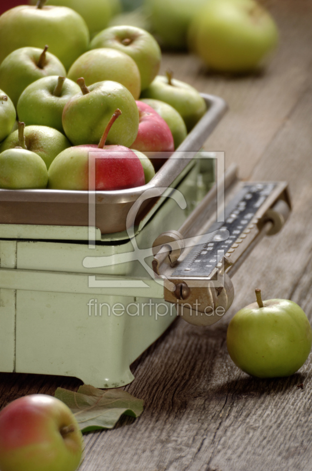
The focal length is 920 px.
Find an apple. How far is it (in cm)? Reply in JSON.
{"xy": [105, 166], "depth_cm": 61.7}
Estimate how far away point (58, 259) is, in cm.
63.0
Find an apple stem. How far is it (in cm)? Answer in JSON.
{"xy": [109, 128], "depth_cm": 62.9}
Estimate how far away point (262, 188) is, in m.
0.795
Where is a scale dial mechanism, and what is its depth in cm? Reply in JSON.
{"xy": [217, 245], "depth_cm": 66.7}
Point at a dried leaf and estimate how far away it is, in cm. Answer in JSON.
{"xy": [99, 405], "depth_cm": 61.9}
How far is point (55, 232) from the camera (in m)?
0.623
